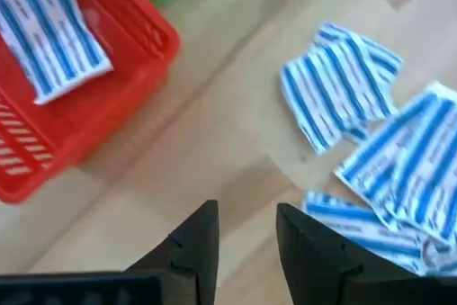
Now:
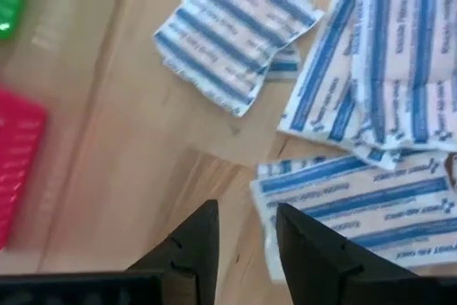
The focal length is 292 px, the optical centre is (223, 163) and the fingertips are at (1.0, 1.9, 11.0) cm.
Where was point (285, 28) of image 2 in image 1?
[369, 108]
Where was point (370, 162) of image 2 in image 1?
[382, 221]
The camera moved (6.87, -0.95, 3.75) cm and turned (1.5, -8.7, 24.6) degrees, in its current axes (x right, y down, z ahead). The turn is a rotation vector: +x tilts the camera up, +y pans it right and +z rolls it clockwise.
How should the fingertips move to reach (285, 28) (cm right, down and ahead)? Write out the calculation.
Same point in image 1: (369, 108)
Lens distortion: small
Corrected for the turn = (369, 108) rotated by (-1.5, 8.7, -24.6) degrees = (388, 42)
Disparity in x = 388 - 285 = 103 px
Pixels from centre = 388 - 223 = 165 px
Depth = (focal length * move right - pixels from centre * move ahead) / disparity = (292 * 6.87 - 165 * 3.75) / 103 = (2006.04 - 618.75) / 103 = 1387.29 / 103 = 13.5 cm
Right of the camera = (x - centre x) * depth / focal length = (285 - 223) * 13.5 / 292 = 2.9 cm
Down from the camera = (y - centre y) * depth / focal length = (28 - 163) * 13.5 / 292 = -6.2 cm
Offset = (right, down, depth) - fingertips = (2.9, -6.2, 13.5) - (1.0, 1.9, 11.0) = (1.9, -8.1, 2.5) cm
Between the fingers? no
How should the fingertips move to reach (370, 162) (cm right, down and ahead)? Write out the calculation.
Same point in image 1: (382, 221)
Lens distortion: small
Corrected for the turn = (382, 221) rotated by (-1.5, 8.7, -24.6) degrees = (458, 146)
Disparity in x = 458 - 370 = 88 px
Pixels from centre = 458 - 223 = 235 px
Depth = (focal length * move right - pixels from centre * move ahead) / disparity = (292 * 6.87 - 235 * 3.75) / 88 = (2006.04 - 881.25) / 88 = 1124.79 / 88 = 12.8 cm
Right of the camera = (x - centre x) * depth / focal length = (370 - 223) * 12.8 / 292 = 6.4 cm
Down from the camera = (y - centre y) * depth / focal length = (162 - 163) * 12.8 / 292 = 0.0 cm
Offset = (right, down, depth) - fingertips = (6.4, 0.0, 12.8) - (1.0, 1.9, 11.0) = (5.4, -1.9, 1.8) cm
Between the fingers? no
